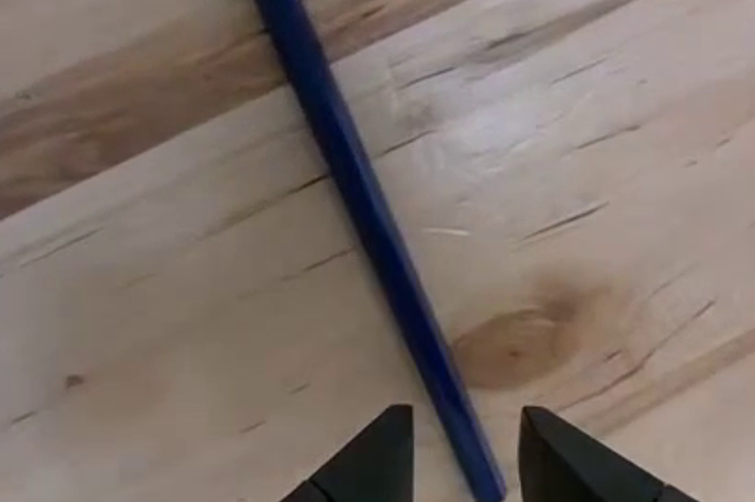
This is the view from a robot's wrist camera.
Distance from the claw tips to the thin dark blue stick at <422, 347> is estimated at 2.2 centimetres.
